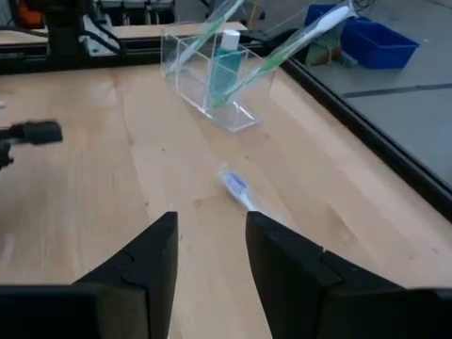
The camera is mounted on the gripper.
In this photo, is the gripper on the right or the left side of the white cap at x=230, y=42?
Answer:
left
Which side of the jaws is the toothbrush at x=284, y=53 on in the picture, left or right?
Answer:
right
Is advancing the gripper 48 cm too little to take its fingertips up to the toothbrush at x=284, y=53? Return a boolean.
Answer:
false
